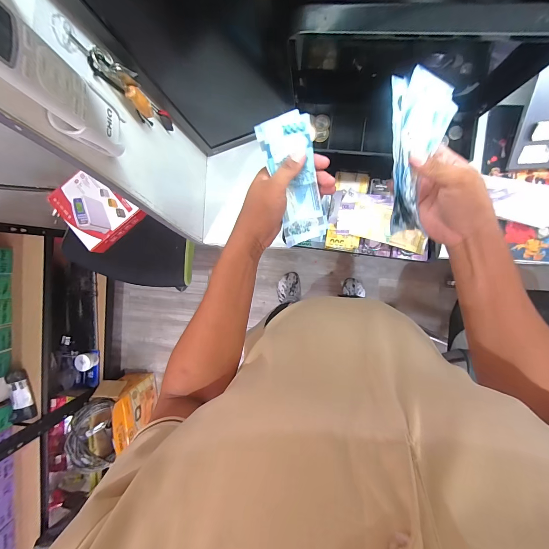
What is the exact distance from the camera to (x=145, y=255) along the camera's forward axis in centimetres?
145.6

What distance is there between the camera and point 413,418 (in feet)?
0.561

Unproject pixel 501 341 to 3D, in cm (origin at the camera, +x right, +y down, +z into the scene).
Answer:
(26.2, 7.7, 31.5)

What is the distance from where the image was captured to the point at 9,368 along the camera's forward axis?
1.014 metres

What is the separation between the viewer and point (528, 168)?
1.728 feet

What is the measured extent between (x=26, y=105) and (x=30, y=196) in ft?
4.330

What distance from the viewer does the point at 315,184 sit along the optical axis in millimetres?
365

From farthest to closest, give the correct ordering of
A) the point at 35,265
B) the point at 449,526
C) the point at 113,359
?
the point at 113,359 → the point at 35,265 → the point at 449,526

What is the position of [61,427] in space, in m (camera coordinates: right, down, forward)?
(-0.959, 0.688, 1.228)

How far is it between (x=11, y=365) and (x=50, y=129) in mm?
1188

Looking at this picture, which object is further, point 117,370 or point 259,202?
point 117,370

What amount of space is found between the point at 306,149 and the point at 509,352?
0.339 m

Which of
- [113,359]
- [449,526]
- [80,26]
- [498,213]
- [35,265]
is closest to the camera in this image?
[449,526]

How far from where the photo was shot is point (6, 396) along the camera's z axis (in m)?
0.992

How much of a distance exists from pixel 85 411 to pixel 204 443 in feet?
4.499

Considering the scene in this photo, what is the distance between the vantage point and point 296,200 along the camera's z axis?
14.94 inches

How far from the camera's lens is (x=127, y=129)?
0.344 meters

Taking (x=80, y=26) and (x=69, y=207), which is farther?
(x=69, y=207)

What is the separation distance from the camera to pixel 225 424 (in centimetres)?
19.7

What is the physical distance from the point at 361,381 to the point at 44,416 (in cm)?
131.3

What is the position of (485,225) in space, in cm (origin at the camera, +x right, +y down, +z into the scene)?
(24.2, -5.6, 31.2)

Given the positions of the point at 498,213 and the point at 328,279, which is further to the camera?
the point at 328,279

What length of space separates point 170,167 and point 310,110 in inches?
10.39
